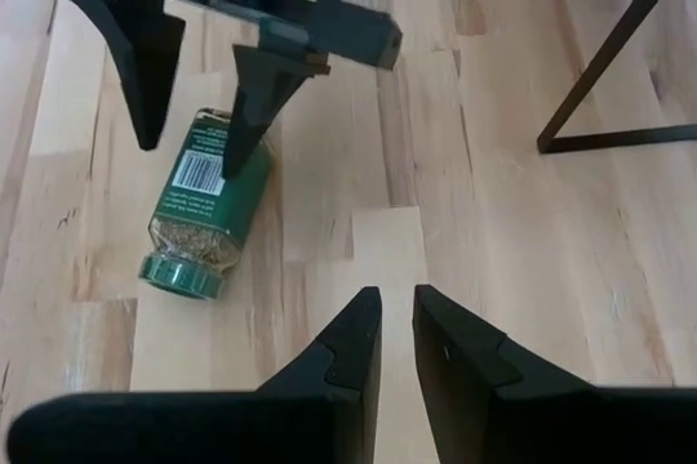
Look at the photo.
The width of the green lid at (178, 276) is 1.8 cm.
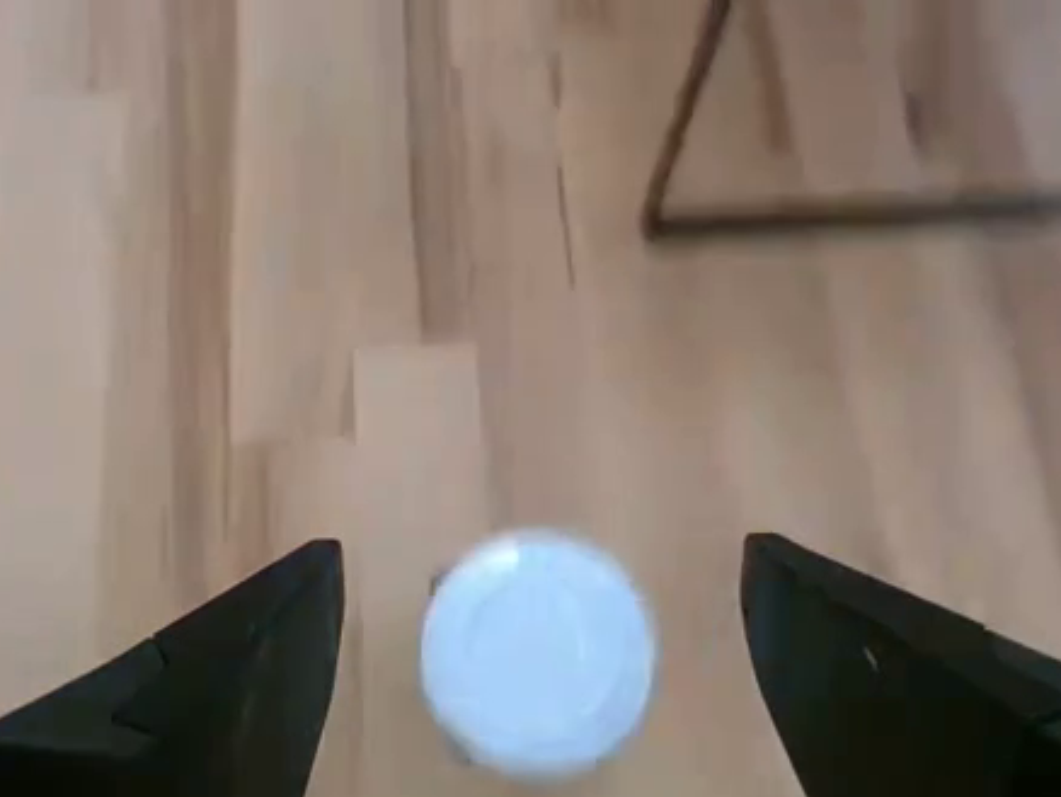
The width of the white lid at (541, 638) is 4.4 cm.
